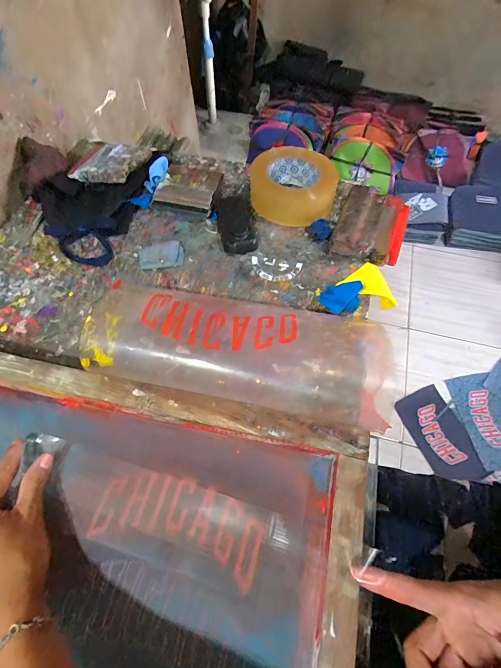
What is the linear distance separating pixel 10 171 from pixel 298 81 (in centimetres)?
158.3

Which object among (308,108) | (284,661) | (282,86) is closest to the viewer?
(284,661)

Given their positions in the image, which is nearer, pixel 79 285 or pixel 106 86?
pixel 79 285

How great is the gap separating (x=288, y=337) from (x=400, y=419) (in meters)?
0.875

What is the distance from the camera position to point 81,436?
14.75 inches

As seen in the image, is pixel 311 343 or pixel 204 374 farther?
pixel 311 343

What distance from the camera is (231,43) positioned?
156.0cm

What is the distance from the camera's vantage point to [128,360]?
0.361 m

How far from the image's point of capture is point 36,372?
0.381m

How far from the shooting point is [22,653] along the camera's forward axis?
239 millimetres

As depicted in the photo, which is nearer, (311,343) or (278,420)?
(278,420)

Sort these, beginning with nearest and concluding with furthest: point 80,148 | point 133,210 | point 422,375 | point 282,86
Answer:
point 133,210, point 80,148, point 422,375, point 282,86

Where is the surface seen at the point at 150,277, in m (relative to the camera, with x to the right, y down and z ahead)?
(-0.140, -0.080, 0.486)

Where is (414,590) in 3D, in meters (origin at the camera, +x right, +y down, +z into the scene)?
(0.124, 0.194, 0.262)

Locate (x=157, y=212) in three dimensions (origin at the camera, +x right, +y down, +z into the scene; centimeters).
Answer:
(-14.8, -19.4, 54.8)

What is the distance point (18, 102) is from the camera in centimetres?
52.2

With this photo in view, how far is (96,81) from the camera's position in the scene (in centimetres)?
67.2

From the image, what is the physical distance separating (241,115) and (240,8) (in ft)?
1.309

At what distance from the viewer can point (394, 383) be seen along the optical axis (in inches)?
44.26

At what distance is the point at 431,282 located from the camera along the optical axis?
1352 millimetres

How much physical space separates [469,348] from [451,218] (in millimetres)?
594

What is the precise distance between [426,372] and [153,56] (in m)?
1.204

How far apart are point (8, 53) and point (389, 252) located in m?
0.608
